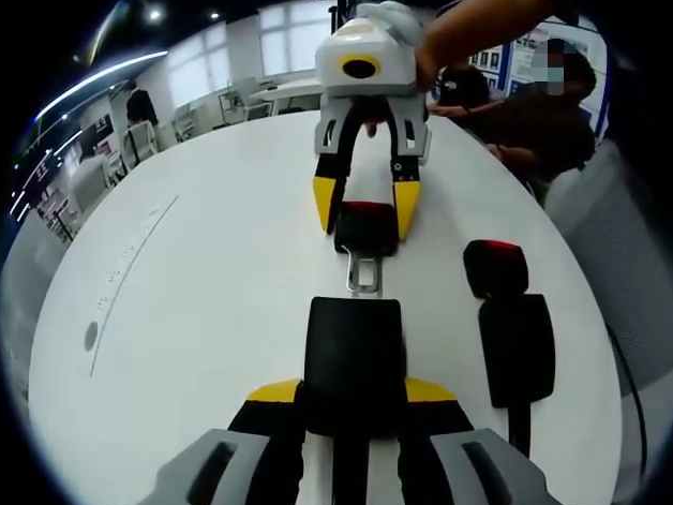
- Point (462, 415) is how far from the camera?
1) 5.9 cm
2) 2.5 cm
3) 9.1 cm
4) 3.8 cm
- 1)
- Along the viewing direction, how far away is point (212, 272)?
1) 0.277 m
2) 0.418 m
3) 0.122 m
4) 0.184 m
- 4)
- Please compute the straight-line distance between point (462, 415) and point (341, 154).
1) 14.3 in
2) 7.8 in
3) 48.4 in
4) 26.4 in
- 2)
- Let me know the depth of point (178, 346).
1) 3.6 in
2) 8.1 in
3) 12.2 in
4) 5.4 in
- 4)
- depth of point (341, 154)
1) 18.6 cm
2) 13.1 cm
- 1)
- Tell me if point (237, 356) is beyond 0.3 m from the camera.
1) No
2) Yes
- 1)
